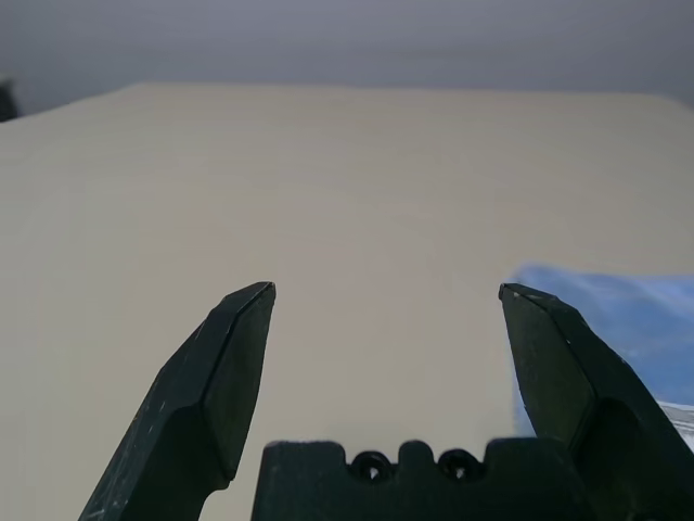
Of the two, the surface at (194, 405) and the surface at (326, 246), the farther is the surface at (326, 246).
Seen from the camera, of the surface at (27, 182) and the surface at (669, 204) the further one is the surface at (27, 182).
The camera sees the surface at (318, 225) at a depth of 38.8 centimeters.
